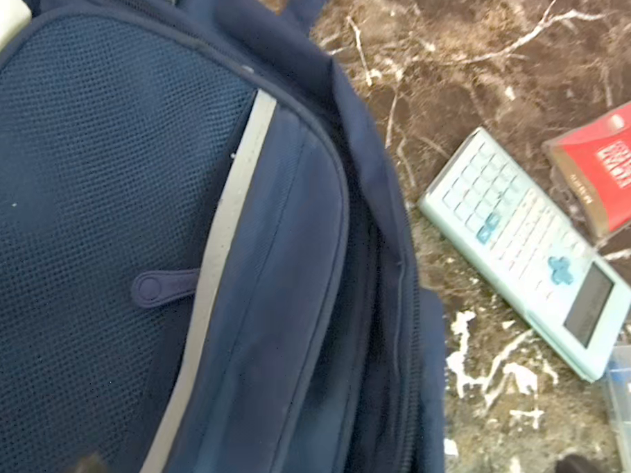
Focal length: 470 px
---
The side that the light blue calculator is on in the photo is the right.
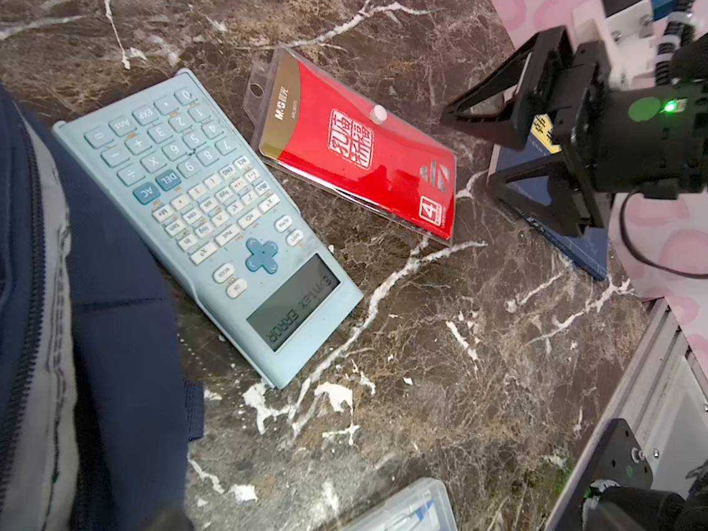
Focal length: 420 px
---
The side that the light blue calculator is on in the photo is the left.
